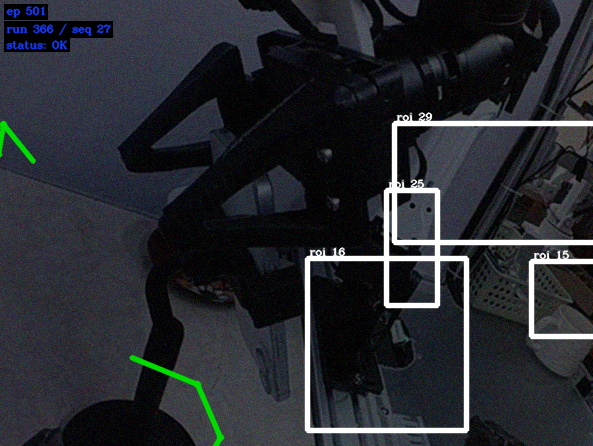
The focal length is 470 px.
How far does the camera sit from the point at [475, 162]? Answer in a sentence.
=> In camera coordinates, the point at [475, 162] has a depth of 28.1 inches.
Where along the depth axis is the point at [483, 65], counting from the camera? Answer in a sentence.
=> From where the picture was taken, the point at [483, 65] is about 8.4 inches away.
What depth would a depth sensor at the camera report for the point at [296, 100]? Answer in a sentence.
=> Relative to the camera, the point at [296, 100] sits at a depth of 6.1 inches.
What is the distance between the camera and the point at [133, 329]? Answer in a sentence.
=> The point at [133, 329] is at a depth of 17.2 inches.
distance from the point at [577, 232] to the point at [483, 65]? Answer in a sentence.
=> The point at [483, 65] lies at a distance from the point at [577, 232] of about 163.7 inches.
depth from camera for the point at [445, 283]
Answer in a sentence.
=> Along the camera's viewing axis, the point at [445, 283] is 31.4 inches out.
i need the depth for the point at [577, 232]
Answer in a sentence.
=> Measured from the camera, the point at [577, 232] is 142.5 inches away.
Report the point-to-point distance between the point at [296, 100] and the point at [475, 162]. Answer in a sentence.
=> The Euclidean distance from the point at [296, 100] to the point at [475, 162] measures 24.8 inches.
